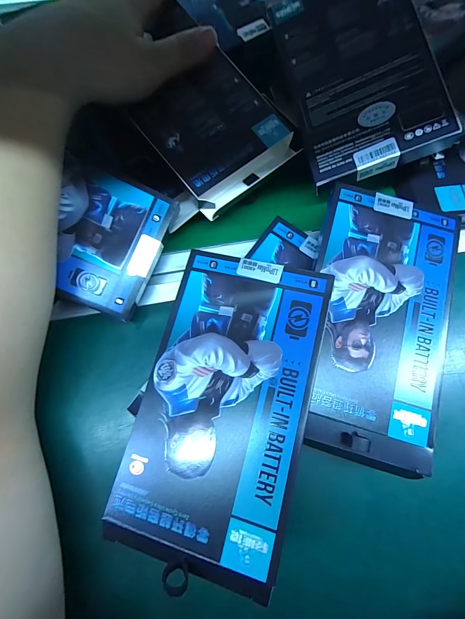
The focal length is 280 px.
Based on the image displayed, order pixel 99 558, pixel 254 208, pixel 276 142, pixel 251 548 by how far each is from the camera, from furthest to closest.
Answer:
pixel 254 208 > pixel 276 142 > pixel 99 558 > pixel 251 548

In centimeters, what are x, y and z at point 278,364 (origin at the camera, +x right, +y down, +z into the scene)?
(2.6, 3.2, 15.7)

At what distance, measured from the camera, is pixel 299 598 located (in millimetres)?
167

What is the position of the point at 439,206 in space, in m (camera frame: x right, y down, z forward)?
(0.165, -0.081, 0.218)

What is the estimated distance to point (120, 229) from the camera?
0.649 ft

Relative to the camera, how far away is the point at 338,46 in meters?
0.212

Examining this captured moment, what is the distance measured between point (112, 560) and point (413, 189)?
1.136 ft

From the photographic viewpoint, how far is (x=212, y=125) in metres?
0.214

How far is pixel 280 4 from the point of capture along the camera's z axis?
231mm

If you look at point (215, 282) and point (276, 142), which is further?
point (276, 142)

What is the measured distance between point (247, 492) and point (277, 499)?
0.050ft

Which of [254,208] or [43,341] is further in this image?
[254,208]

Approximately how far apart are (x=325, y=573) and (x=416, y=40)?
1.185 ft

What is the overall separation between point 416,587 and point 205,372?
19.3 centimetres

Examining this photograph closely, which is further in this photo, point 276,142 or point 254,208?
point 254,208

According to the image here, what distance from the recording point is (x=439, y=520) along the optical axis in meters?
0.176

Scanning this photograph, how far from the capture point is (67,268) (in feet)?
0.633

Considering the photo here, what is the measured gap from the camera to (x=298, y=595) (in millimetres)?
168

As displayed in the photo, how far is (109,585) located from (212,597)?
6.4 centimetres

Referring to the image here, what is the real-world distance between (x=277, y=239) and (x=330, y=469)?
16.8cm

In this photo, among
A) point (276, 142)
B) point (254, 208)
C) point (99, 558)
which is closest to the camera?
point (99, 558)

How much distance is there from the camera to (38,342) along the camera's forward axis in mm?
183

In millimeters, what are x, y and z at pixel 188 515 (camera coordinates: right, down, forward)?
(-22, 107, 142)
